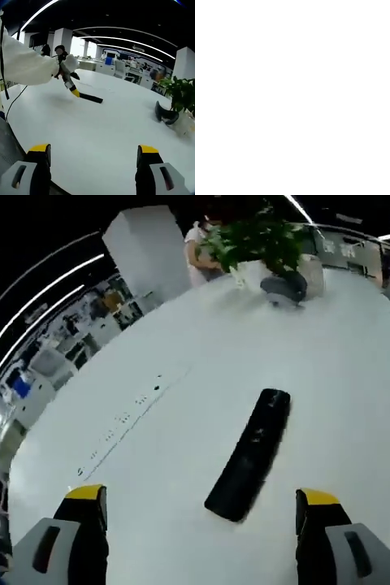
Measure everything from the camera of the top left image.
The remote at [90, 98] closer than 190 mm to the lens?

no

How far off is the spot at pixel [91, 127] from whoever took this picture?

About 11.1 in.

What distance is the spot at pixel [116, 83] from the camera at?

32.8 in or so.

